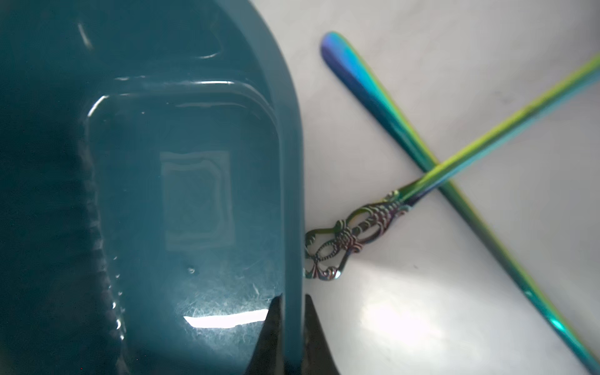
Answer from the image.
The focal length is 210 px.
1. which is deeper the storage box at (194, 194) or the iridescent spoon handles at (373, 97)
the storage box
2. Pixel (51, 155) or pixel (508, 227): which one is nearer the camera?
pixel (508, 227)
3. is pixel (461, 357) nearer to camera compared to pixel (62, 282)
yes
